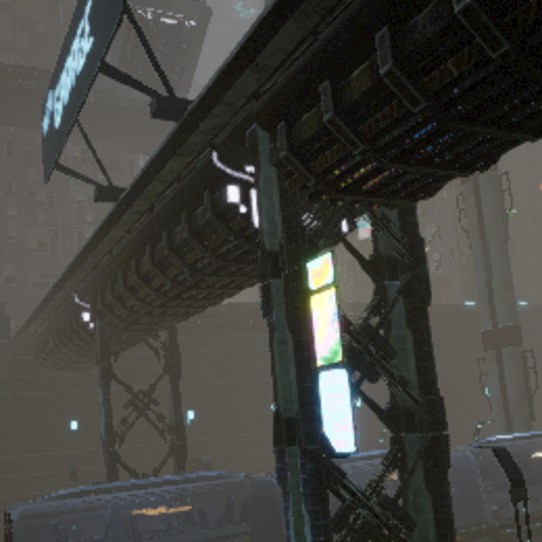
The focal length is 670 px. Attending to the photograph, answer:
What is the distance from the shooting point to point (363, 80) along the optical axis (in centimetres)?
910

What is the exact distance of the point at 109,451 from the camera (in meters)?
22.5

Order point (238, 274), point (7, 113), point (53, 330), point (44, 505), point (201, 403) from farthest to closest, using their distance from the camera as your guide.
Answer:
point (7, 113) > point (201, 403) > point (44, 505) > point (53, 330) > point (238, 274)

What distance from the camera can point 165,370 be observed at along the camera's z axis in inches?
954

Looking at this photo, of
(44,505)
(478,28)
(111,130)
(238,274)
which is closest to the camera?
(478,28)

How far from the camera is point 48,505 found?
33116 mm

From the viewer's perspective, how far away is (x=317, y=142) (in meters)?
10.6

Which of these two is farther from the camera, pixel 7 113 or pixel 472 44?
pixel 7 113

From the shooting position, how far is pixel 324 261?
10676 millimetres

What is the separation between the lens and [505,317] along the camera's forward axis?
33240mm

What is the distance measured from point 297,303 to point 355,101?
136 inches

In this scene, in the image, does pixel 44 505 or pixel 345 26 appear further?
pixel 44 505

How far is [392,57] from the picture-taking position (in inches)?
331

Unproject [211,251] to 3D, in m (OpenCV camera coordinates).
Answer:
(-1.30, -0.36, 14.64)

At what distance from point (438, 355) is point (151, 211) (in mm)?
35114

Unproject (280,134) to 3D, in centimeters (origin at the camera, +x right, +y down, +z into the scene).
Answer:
(15, -211, 1085)

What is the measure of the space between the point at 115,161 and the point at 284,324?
141 feet

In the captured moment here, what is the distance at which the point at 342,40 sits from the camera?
925cm

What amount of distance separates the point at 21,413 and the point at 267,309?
26.1 m

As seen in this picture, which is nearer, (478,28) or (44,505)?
(478,28)

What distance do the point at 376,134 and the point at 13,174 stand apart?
4179 cm

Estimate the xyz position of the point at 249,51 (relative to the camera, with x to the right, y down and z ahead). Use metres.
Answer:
(-0.33, -3.27, 10.48)

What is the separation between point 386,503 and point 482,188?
88.2 feet
